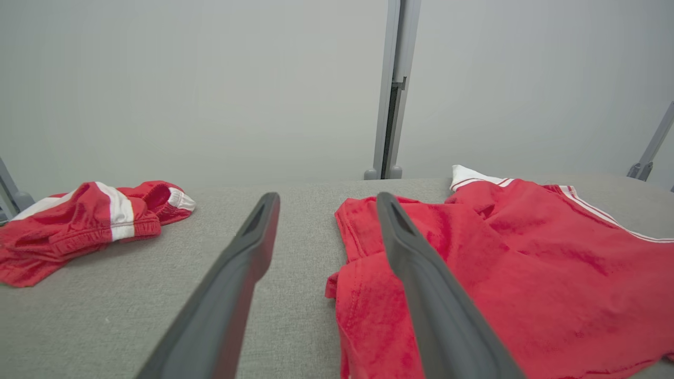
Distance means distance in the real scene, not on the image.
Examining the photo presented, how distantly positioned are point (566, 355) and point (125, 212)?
42.3cm

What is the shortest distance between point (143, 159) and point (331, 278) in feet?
2.333

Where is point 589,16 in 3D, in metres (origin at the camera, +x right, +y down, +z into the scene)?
(0.686, -0.496, 0.632)

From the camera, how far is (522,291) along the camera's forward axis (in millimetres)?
219

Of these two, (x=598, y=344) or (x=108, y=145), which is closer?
(x=598, y=344)

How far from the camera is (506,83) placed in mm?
702

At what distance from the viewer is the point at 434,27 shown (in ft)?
2.005

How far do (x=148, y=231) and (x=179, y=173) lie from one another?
0.493 metres

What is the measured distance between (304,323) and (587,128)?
1110 millimetres

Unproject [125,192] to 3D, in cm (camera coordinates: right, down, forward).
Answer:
(-29.5, -0.7, 33.3)

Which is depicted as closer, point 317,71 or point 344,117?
point 317,71

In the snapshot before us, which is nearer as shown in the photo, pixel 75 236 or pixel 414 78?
pixel 75 236

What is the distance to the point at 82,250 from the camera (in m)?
0.254

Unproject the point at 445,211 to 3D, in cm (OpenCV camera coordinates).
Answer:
(11.5, 1.5, 26.7)

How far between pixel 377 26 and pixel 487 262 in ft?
1.951

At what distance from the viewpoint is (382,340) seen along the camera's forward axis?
0.566 ft

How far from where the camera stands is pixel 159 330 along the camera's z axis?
0.638 ft

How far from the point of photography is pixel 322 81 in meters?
0.634

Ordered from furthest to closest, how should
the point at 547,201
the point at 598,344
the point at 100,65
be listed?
the point at 100,65 → the point at 547,201 → the point at 598,344

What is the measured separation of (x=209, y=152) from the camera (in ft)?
2.226

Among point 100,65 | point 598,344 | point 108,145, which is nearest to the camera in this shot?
point 598,344

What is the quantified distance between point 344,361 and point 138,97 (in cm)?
74.0

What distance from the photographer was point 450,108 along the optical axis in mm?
721
